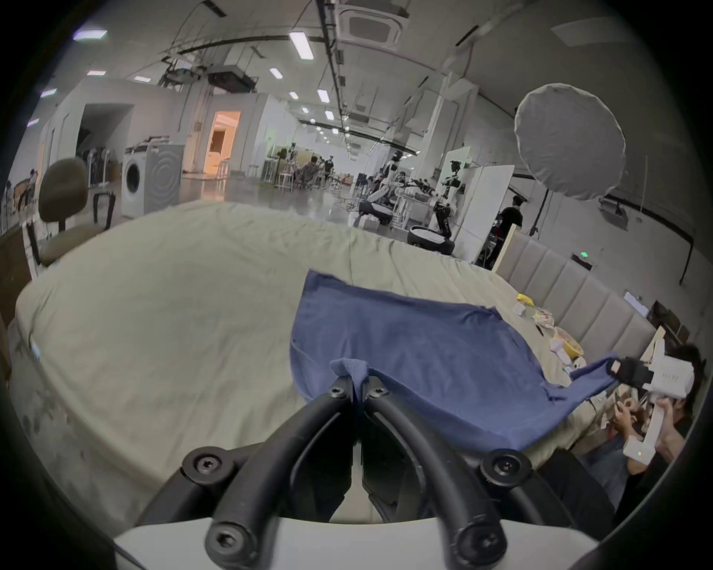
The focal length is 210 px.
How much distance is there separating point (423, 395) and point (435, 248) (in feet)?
9.534

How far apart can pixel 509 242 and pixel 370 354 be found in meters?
1.392

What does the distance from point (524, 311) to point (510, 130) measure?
8.528 m

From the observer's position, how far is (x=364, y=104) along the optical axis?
5848 mm

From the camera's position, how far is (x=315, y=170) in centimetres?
579.0

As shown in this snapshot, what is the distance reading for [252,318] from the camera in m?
0.331

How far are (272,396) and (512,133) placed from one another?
30.732 ft

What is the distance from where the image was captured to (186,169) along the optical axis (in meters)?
4.653

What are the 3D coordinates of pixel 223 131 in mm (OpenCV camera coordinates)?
(-4411, -5125, 4849)

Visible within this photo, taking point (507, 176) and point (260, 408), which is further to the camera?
point (507, 176)

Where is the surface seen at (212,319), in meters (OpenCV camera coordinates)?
(-0.238, 0.056, 0.295)

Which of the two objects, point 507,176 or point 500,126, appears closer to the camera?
point 507,176

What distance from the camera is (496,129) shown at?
501.4 centimetres

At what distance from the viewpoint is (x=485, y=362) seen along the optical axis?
0.409 metres

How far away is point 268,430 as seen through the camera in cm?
18.6

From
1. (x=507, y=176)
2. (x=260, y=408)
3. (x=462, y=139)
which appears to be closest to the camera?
(x=260, y=408)

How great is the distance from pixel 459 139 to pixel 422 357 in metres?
6.864

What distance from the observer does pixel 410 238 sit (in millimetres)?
3101

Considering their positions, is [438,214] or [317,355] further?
[438,214]

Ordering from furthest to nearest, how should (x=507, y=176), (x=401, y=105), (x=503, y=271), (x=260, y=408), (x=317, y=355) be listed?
(x=401, y=105), (x=507, y=176), (x=503, y=271), (x=317, y=355), (x=260, y=408)

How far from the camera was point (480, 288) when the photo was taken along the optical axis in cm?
88.8

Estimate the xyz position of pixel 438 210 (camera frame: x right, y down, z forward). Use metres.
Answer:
(1.200, -1.110, 2.862)

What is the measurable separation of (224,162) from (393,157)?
4968 mm
